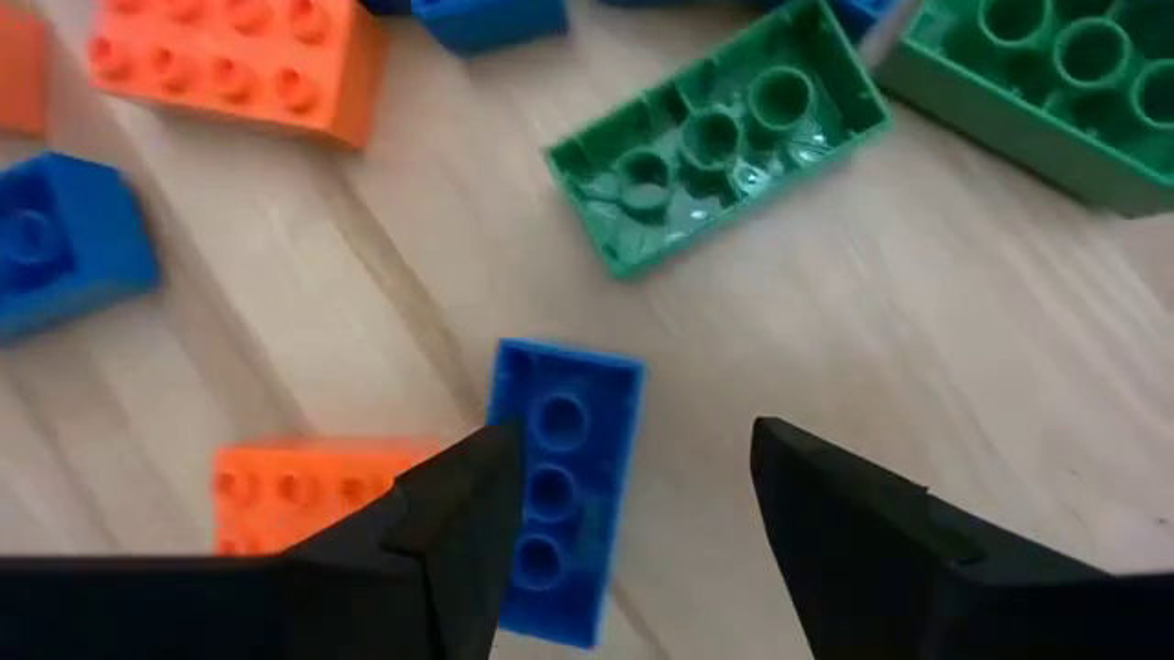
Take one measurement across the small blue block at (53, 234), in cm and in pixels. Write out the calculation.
Physical size: about 3.7 cm
Opposite edges: (26, 162), (83, 311)
Size in the image = sqrt((83 - 26)^2 + (311 - 162)^2) = 160 px
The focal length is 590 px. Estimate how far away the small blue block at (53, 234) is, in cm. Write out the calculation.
Distance from the camera = focal length * physical size / size in the image = 590 * 3.7 / 160 = 13.6 cm
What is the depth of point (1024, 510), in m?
0.134
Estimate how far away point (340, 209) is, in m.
0.154
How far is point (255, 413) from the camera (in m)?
0.160
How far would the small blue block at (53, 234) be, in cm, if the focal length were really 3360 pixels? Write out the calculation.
Distance from the camera = focal length * physical size / size in the image = 3360 * 3.7 / 160 = 77.7 cm
